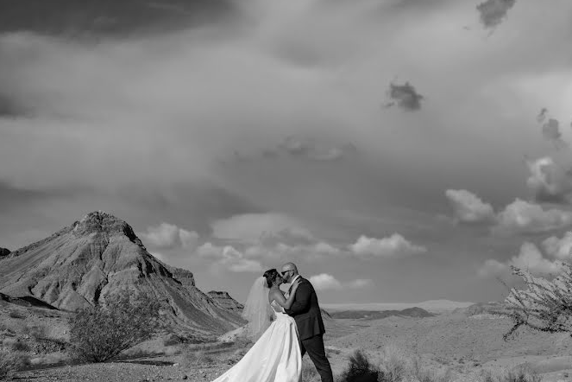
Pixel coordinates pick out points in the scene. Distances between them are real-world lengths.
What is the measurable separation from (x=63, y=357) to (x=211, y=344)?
12.0 metres

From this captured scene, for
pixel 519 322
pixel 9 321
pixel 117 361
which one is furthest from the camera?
pixel 9 321

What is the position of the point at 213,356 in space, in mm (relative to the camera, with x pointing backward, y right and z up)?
(-22453, -2822, -6461)

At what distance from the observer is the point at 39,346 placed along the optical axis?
1126 inches

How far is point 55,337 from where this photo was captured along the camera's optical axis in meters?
34.7

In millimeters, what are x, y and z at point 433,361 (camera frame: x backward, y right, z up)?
(-25759, 6719, -7764)

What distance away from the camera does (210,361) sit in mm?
19830

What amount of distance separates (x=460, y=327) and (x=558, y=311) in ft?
104

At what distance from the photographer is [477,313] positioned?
48987 mm

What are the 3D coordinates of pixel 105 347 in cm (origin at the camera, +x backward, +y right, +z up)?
(-2021, -628, -547)

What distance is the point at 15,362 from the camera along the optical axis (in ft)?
50.0

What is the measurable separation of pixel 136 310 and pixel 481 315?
30.8 m

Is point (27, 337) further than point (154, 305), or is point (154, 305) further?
point (27, 337)

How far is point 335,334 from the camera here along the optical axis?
5338 centimetres

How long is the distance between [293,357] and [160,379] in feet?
16.1

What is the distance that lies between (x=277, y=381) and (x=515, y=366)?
1257 centimetres

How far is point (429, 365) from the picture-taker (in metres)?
21.0

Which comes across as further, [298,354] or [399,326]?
[399,326]

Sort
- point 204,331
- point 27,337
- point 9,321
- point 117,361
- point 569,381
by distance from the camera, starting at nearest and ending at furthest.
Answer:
point 569,381, point 117,361, point 27,337, point 9,321, point 204,331

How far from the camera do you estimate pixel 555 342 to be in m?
30.0

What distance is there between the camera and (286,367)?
34.1 feet

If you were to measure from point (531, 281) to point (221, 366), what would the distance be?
1065 centimetres

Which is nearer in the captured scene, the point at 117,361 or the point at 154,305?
the point at 117,361
